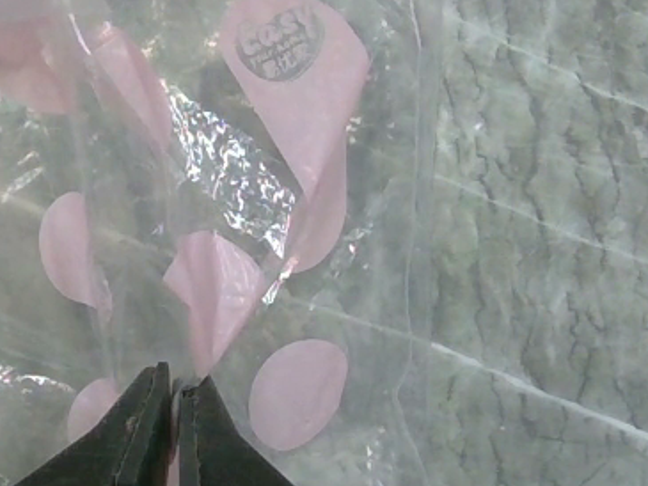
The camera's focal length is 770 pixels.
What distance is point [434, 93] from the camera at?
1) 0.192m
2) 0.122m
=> 1
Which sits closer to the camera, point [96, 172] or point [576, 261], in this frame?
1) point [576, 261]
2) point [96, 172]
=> 2
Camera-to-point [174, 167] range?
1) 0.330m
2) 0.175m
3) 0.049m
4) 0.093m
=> 2
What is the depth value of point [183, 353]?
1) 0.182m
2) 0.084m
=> 1
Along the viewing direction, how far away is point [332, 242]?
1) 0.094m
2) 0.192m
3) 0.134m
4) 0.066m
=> 2
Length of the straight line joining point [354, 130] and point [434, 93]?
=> 0.021m.
